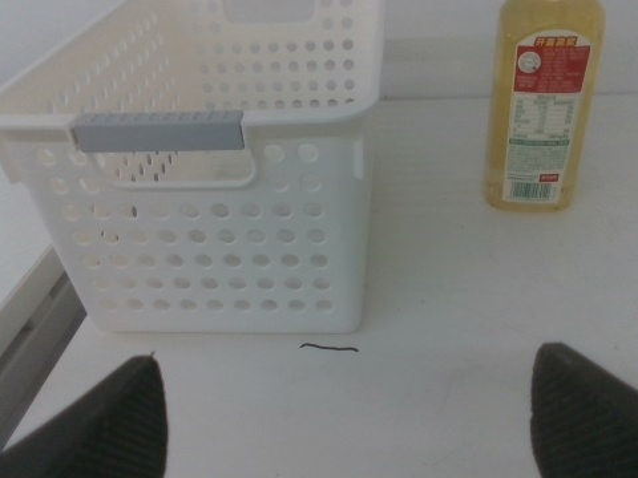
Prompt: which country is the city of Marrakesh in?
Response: Marrakesh is in Morocco.

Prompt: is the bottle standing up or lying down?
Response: standing upright

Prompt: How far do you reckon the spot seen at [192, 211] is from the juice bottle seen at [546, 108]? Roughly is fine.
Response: 9 inches

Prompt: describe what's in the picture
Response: A white perforated basket with a grey handle and a labelled bottle of yellowish liquid sit on a white surface, with dark blurry gripper tips at the lower edges.

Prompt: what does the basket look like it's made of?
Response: white plastic

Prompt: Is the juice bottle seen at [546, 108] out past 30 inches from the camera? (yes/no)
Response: No

